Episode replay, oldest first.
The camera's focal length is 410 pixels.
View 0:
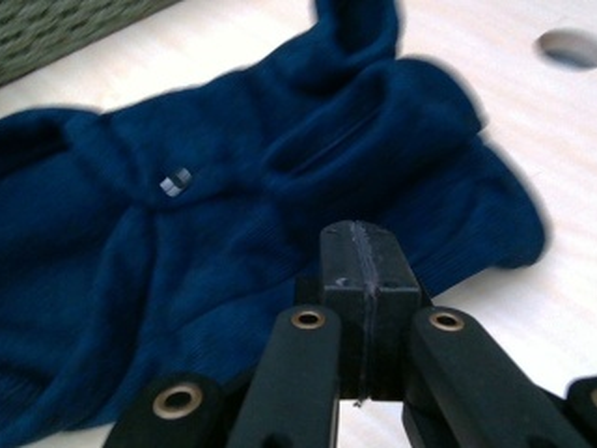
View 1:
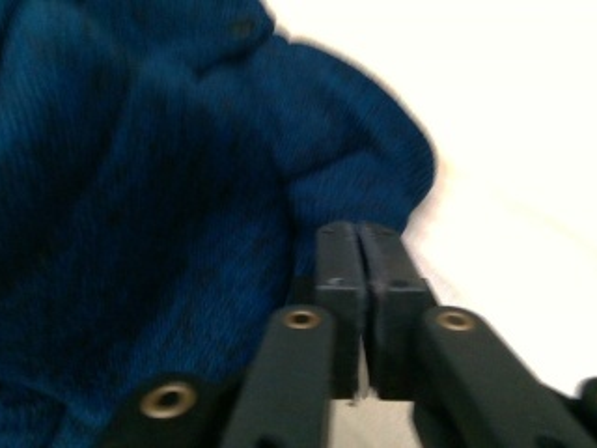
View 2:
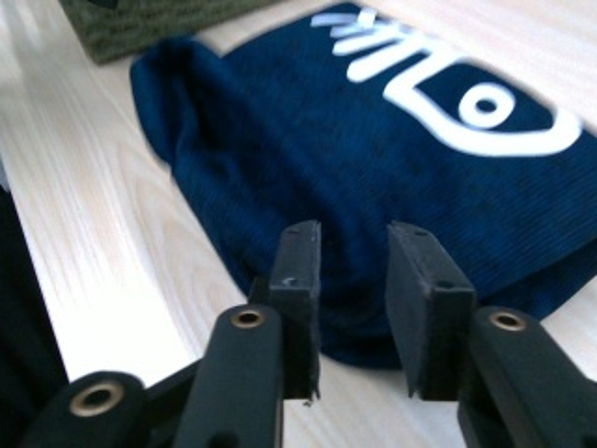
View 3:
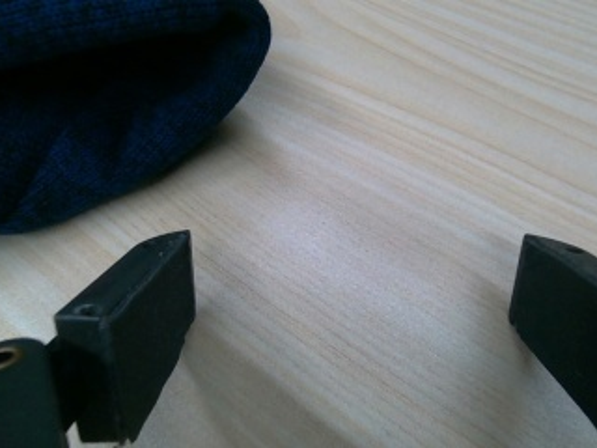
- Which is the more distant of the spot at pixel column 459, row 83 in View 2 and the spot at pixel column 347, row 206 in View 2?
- the spot at pixel column 459, row 83 in View 2
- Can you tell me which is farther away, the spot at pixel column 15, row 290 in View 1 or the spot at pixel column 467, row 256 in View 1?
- the spot at pixel column 467, row 256 in View 1
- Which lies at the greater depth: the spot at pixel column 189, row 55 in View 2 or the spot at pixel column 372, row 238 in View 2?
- the spot at pixel column 189, row 55 in View 2
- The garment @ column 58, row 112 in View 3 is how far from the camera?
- approximately 11.0 centimetres
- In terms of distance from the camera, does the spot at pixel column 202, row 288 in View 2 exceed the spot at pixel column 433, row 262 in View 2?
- yep
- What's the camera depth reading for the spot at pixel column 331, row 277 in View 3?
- approximately 10.9 centimetres
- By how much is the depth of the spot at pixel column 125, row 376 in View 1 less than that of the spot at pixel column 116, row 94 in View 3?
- 2.1 centimetres
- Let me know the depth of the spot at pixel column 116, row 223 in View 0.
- approximately 21.6 centimetres
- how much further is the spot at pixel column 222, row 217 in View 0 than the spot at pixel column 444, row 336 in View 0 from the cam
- approximately 14.4 centimetres
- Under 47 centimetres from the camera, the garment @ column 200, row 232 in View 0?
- yep
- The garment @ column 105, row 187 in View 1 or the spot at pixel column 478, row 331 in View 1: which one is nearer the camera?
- the spot at pixel column 478, row 331 in View 1
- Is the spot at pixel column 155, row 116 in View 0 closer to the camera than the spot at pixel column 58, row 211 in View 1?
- nope
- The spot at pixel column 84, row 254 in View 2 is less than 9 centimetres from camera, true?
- nope
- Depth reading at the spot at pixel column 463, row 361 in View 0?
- approximately 5.9 centimetres
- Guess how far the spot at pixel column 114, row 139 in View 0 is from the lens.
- approximately 23.3 centimetres
